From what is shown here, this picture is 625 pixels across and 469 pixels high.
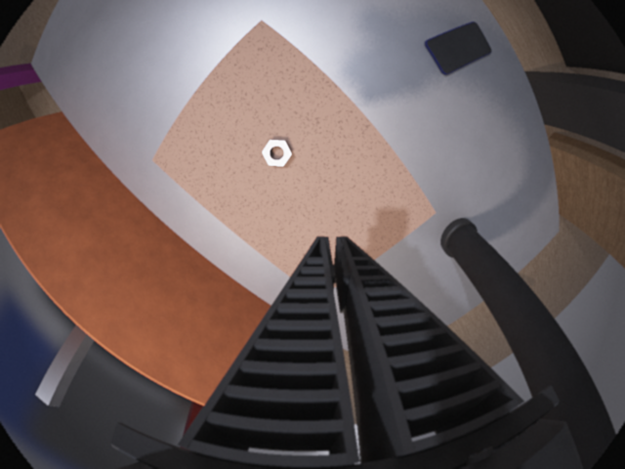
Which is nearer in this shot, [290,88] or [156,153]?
[290,88]

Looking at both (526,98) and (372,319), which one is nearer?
(372,319)

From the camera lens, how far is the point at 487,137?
313 mm

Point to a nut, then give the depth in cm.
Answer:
[271,157], 33.5 cm

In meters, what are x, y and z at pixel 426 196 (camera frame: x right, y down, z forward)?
(0.211, -0.070, 0.380)

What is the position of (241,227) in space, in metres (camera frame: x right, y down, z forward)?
(-0.133, -0.014, 0.412)

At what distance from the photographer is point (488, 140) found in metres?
0.32

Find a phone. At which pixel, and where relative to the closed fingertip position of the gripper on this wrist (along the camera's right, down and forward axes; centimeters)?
(458, 47), offset (23.6, -32.1, 13.5)

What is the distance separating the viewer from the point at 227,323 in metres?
0.65

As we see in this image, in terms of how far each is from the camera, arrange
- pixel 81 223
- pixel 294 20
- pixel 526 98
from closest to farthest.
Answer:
1. pixel 294 20
2. pixel 526 98
3. pixel 81 223

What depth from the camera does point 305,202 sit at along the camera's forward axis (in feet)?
1.27

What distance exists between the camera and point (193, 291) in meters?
0.62

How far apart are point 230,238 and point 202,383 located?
395 millimetres

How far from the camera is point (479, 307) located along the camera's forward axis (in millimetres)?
1617

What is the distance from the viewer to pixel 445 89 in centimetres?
27.9

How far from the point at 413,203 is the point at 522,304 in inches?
10.17

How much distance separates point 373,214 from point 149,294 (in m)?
0.60

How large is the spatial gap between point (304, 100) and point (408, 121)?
171 mm

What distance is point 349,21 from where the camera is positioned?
9.18 inches
